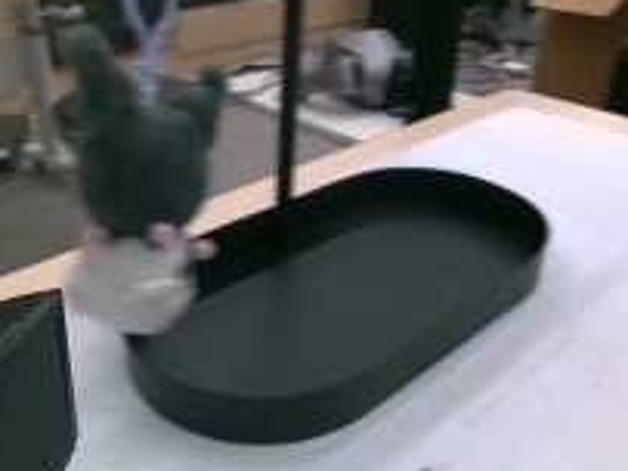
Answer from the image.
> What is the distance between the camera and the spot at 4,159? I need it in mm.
2066 mm
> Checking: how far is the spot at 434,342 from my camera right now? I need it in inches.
14 in
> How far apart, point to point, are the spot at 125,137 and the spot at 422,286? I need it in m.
0.21 m
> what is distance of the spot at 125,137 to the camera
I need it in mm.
296 mm
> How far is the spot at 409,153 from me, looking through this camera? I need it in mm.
622 mm
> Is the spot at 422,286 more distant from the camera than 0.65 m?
no
